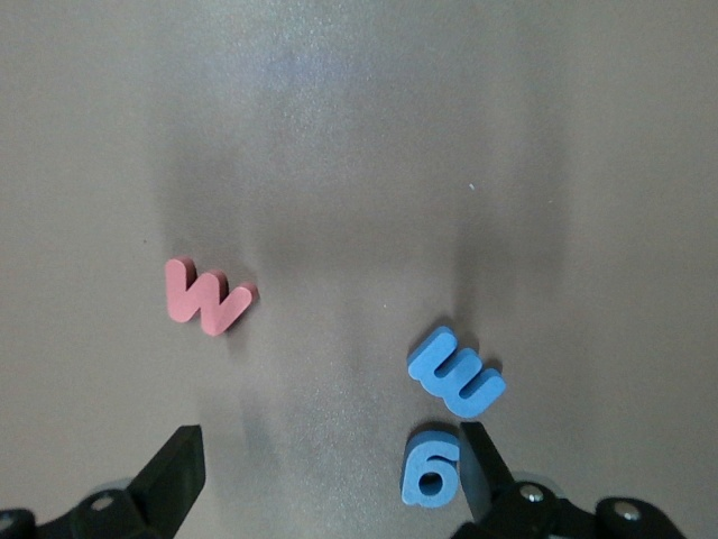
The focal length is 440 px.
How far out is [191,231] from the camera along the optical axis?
0.17 metres

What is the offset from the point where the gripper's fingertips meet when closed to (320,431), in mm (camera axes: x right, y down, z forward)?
(-7, 10, 25)

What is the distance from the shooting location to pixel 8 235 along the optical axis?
0.17m

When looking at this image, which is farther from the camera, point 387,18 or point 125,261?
point 125,261

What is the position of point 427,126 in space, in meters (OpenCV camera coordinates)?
(0.025, -0.054, 0.162)

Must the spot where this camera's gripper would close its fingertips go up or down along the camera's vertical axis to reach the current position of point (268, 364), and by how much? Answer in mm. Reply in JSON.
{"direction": "up", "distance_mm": 21}

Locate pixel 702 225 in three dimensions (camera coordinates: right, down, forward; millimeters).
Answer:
(133, -18, 167)

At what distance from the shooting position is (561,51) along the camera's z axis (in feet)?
0.51

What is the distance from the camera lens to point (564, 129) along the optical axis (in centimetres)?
16.1

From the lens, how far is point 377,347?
180mm

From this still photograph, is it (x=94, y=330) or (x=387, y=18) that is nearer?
(x=387, y=18)

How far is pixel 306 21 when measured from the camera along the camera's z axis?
6.12 inches

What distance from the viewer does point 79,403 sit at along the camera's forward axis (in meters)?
0.19

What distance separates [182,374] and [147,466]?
68mm

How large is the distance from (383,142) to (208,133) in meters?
0.07

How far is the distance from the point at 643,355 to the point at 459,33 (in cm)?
14.8

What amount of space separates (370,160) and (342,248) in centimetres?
3.6

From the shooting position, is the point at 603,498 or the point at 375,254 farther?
the point at 603,498

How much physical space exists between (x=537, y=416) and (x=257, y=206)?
146 millimetres

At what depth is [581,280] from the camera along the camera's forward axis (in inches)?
6.79

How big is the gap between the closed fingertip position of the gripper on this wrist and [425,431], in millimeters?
46

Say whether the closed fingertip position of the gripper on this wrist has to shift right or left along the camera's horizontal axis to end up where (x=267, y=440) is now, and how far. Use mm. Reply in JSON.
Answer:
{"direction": "left", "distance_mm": 30}

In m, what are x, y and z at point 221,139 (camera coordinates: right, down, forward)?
(-0.053, -0.050, 0.164)

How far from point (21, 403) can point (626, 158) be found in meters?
0.27

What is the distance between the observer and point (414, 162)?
0.17 metres
